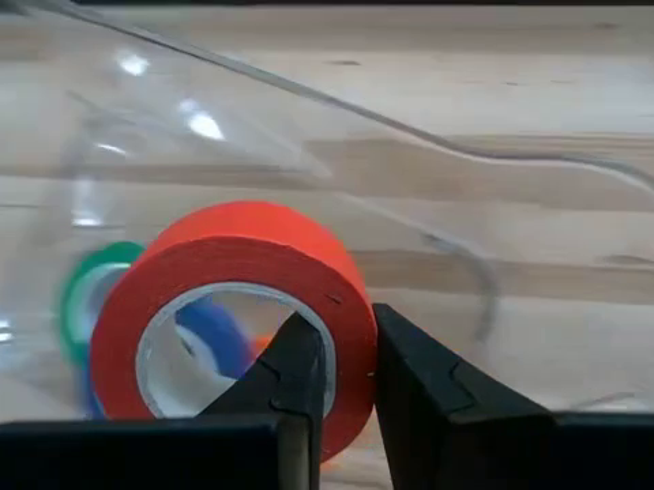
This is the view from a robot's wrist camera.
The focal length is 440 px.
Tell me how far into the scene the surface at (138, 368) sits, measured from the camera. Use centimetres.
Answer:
9.4 centimetres.
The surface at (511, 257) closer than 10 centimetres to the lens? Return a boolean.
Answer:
False
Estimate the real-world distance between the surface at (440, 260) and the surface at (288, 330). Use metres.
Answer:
0.134 metres.
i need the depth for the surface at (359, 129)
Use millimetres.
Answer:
217 millimetres.
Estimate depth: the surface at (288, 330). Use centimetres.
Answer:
8.8 centimetres.
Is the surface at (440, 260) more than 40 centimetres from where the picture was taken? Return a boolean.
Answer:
False
